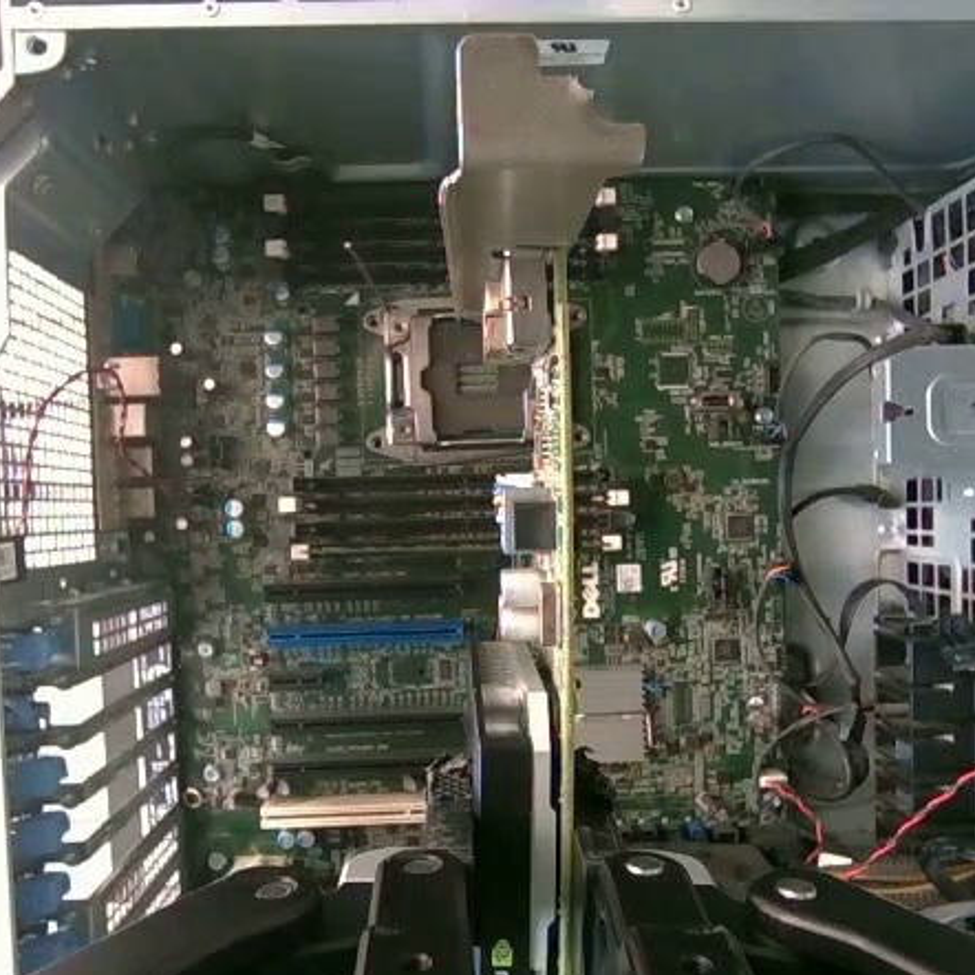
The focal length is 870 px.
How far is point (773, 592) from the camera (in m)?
0.411
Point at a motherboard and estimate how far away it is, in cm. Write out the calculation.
Location: (351, 462)
Edge pixels: (141, 545), (773, 483)
Apparent size = √((773 - 141)² + (545 - 483)²) = 635 px
Real size ≈ 29.4 cm
Distance from the camera = focal length × real size / apparent size = 870 × 29.4 / 635 = 40.3 cm
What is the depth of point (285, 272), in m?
0.394
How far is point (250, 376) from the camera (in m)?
0.398
